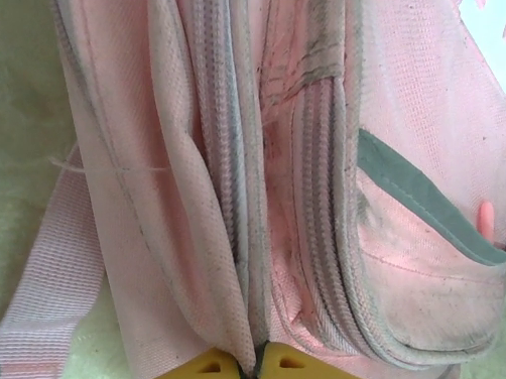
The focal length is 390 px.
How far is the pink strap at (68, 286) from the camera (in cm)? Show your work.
Real size: about 2.8 cm
Opposite edges: (24, 269), (96, 298)
Size in pixels = sqrt((96 - 24)^2 + (298 - 269)^2) = 78 px
Distance from the camera = focal length * real size / size in pixels = 390 * 2.8 / 78 = 14.0 cm
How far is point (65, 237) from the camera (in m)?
0.143
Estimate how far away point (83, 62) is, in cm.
9.2
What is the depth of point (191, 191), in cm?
8.2
